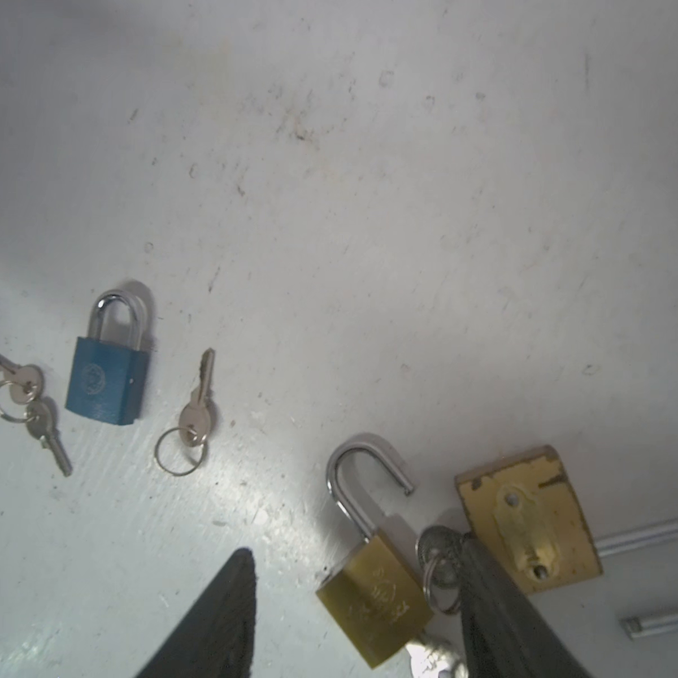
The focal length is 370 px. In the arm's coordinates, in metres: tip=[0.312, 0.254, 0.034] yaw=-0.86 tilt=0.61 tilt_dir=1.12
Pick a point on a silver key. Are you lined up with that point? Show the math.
Silver key: pixel (195, 420)
Spot straight below the gripper: (355, 560)
Offset right in the image: about -0.056 m
Offset up in the image: about 0.035 m
Image right, in the arm's axes = (cos(yaw), sin(yaw)) = (cos(-0.86), sin(-0.86)) = (0.652, -0.758)
Image up, in the arm's axes = (-sin(yaw), cos(yaw)) = (0.758, 0.652)
Move = offset right * image right + offset up * image up = -0.056 * (0.652, -0.758) + 0.035 * (0.758, 0.652) = (-0.010, 0.065) m
New position = tip + move = (0.312, 0.254) + (-0.010, 0.065) = (0.302, 0.319) m
Length of the move = sqrt((-0.010)^2 + 0.065^2) = 0.066 m
Lined up (within 0.02 m)? 0.066 >= 0.02, so no
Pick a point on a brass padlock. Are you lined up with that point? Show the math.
Brass padlock: pixel (372, 591)
Spot straight below the gripper: (355, 560)
Offset right in the image: about 0.005 m
Offset up in the image: about -0.007 m
Image right, in the arm's axes = (cos(yaw), sin(yaw)) = (cos(-0.86), sin(-0.86)) = (0.652, -0.758)
Image up, in the arm's axes = (-sin(yaw), cos(yaw)) = (0.758, 0.652)
Move = offset right * image right + offset up * image up = 0.005 * (0.652, -0.758) + (-0.007) * (0.758, 0.652) = (-0.002, -0.008) m
New position = tip + move = (0.312, 0.254) + (-0.002, -0.008) = (0.310, 0.246) m
Length of the move = sqrt((-0.002)^2 + (-0.008)^2) = 0.008 m
Lined up (within 0.02 m)? 0.008 < 0.02, so yes
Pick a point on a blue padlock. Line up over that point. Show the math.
Blue padlock: pixel (109, 370)
Spot straight below the gripper: (355, 560)
Offset right in the image: about -0.085 m
Offset up in the image: about 0.050 m
Image right, in the arm's axes = (cos(yaw), sin(yaw)) = (cos(-0.86), sin(-0.86)) = (0.652, -0.758)
Image up, in the arm's axes = (-sin(yaw), cos(yaw)) = (0.758, 0.652)
Move = offset right * image right + offset up * image up = -0.085 * (0.652, -0.758) + 0.050 * (0.758, 0.652) = (-0.018, 0.097) m
New position = tip + move = (0.312, 0.254) + (-0.018, 0.097) = (0.294, 0.351) m
Length of the move = sqrt((-0.018)^2 + 0.097^2) = 0.099 m
Lined up before moving (within 0.02 m)? 0.099 >= 0.02, so no
